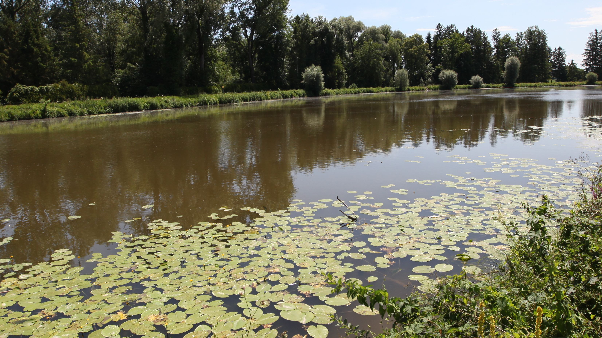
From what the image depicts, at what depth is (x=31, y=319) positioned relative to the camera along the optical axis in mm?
3925

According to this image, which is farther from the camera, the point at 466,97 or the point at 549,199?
the point at 466,97

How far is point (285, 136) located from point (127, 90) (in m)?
25.9

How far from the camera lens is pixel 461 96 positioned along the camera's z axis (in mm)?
45031

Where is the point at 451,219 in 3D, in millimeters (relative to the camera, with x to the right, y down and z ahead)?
(2186, 725, 6158)

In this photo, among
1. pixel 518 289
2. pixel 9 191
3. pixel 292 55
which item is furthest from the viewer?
pixel 292 55

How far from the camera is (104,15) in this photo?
41382mm

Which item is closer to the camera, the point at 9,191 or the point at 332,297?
the point at 332,297

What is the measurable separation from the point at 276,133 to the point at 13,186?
9.44 metres

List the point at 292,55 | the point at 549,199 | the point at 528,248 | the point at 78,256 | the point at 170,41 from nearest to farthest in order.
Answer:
the point at 528,248 < the point at 78,256 < the point at 549,199 < the point at 170,41 < the point at 292,55

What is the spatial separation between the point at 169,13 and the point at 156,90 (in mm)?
6874

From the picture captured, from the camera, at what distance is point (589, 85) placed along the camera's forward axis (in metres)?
73.0

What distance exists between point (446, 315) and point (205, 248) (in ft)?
10.7

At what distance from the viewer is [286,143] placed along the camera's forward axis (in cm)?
1443

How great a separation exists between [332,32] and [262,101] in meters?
19.2

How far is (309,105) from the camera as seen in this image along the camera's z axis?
35791 millimetres

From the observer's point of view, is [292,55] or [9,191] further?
[292,55]

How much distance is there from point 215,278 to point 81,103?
2845 cm

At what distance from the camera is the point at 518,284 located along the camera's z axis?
341cm

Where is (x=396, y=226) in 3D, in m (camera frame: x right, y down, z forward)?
(1.35, 0.80, 5.99)

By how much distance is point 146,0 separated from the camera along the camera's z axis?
38.8m

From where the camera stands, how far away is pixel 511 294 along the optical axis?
313 centimetres

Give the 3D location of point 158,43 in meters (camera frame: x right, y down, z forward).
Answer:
(-12.76, -11.35, 37.48)
